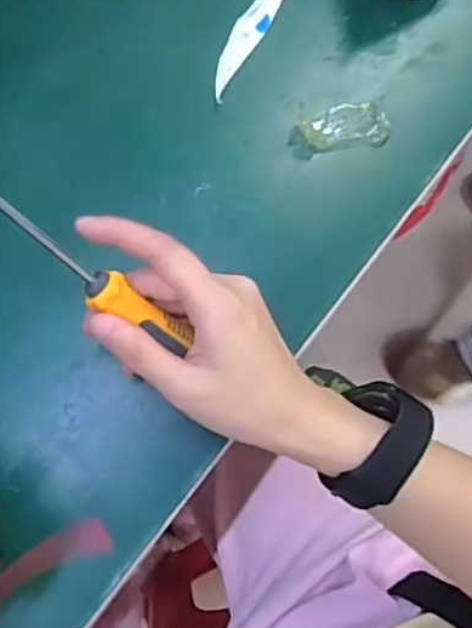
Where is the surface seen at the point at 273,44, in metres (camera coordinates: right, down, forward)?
(0.021, -0.165, 0.435)

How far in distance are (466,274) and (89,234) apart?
0.89 metres

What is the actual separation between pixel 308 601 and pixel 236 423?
8.75 inches

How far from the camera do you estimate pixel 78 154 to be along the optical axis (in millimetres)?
422

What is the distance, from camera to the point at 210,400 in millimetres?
335

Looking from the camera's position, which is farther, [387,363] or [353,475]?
[387,363]

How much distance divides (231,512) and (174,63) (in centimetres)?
36.3

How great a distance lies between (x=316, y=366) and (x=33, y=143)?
75.3cm

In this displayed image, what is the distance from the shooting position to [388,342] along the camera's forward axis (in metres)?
1.10

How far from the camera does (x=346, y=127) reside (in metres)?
0.43

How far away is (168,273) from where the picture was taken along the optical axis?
1.090 feet

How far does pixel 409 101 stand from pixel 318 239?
3.87 inches

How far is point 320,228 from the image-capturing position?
422mm

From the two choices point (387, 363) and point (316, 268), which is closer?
point (316, 268)

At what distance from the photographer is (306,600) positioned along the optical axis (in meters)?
0.50

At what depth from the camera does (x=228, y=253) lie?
0.42 meters

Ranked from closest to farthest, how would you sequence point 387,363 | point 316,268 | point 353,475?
1. point 353,475
2. point 316,268
3. point 387,363

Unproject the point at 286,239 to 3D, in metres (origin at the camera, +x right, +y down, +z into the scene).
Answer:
(0.028, -0.044, 0.420)

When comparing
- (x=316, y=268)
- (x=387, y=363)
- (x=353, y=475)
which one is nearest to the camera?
(x=353, y=475)

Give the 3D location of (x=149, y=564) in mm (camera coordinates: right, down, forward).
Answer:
(-124, 351, 963)

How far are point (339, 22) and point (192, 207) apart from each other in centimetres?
14.9

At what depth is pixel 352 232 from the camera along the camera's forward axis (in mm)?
427
